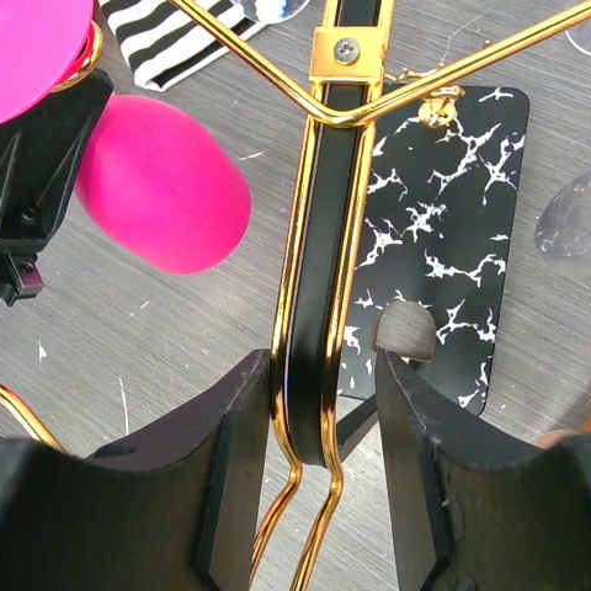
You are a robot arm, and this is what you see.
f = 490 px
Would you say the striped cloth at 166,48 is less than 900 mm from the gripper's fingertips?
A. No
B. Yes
B.
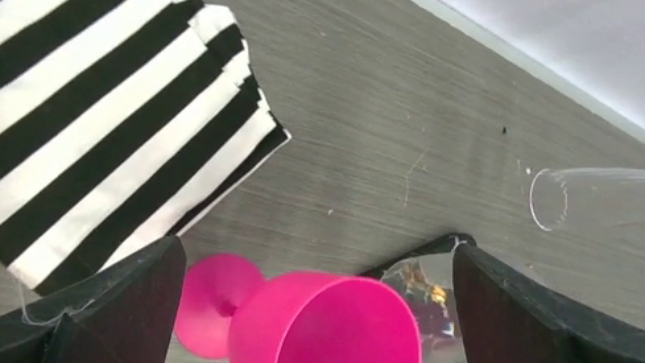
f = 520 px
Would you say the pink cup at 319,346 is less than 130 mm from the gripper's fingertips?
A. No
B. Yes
A.
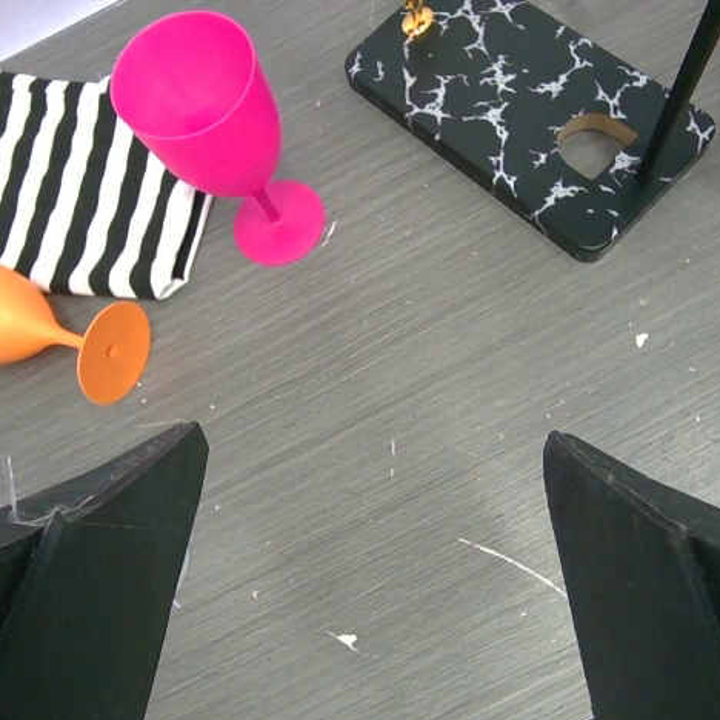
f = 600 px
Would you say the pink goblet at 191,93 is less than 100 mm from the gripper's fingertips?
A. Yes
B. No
B.
